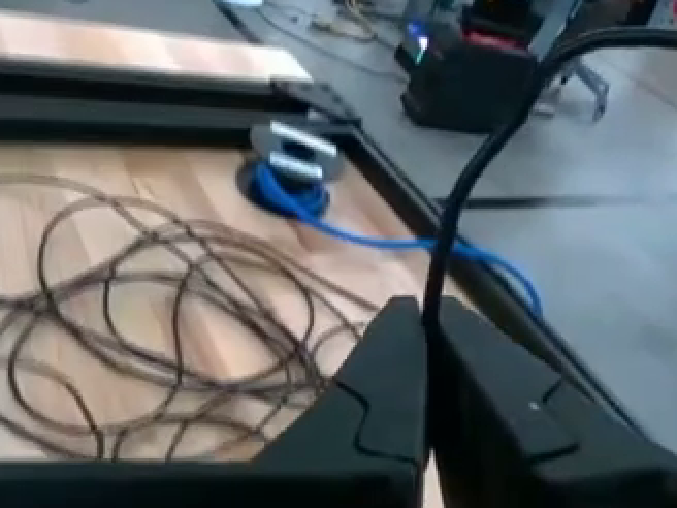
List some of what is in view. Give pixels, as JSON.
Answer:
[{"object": "blue cable", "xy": [320, 201]}]

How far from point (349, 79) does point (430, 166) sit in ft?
2.11

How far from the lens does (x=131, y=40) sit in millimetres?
561

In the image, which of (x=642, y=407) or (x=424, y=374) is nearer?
(x=424, y=374)

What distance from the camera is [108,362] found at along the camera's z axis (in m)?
0.30

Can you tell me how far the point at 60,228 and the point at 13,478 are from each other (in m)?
0.35

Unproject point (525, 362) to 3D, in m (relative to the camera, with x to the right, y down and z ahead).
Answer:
(0.022, 0.013, 0.078)

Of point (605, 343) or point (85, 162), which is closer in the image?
point (85, 162)

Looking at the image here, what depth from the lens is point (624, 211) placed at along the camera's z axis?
2.80 m

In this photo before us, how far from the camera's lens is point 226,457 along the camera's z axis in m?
0.29

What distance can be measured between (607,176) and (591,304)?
3.837ft

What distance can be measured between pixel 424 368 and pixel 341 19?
140.82 inches

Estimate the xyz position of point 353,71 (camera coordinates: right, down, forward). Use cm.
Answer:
(7.2, -83.0, 297.6)

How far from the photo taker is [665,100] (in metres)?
4.57

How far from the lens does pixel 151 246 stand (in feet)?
1.22

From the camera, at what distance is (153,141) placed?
17.63 inches

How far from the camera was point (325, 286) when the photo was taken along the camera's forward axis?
1.305 ft

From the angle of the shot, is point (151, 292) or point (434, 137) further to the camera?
point (434, 137)
